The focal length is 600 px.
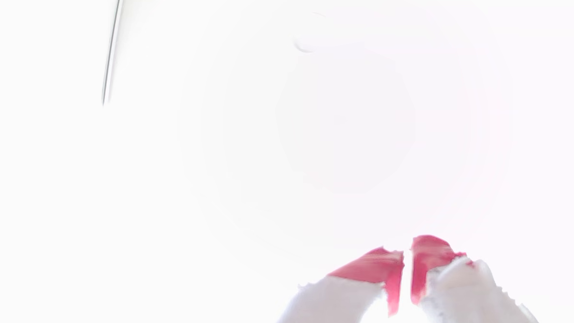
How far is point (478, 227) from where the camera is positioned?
33.2 centimetres

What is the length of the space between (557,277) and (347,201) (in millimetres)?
136

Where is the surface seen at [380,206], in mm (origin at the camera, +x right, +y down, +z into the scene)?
(54, 26, 343)

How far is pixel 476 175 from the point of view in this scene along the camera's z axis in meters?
0.334

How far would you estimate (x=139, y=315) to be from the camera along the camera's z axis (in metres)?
0.366

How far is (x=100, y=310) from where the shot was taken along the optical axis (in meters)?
0.369

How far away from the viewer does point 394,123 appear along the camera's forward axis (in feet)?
1.131

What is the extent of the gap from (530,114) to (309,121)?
0.435ft

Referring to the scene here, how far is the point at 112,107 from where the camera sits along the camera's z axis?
1.232ft

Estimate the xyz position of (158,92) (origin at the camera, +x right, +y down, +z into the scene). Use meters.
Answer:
(-0.084, -0.043, 0.372)

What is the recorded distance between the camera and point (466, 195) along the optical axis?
33.5cm

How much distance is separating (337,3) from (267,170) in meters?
0.111

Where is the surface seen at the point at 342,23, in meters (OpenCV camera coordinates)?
(0.033, -0.084, 0.353)

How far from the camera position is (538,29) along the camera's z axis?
0.331 meters

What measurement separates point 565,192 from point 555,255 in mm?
38

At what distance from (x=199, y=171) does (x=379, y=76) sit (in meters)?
0.124

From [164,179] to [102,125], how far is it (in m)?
0.058

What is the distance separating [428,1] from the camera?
0.344 meters
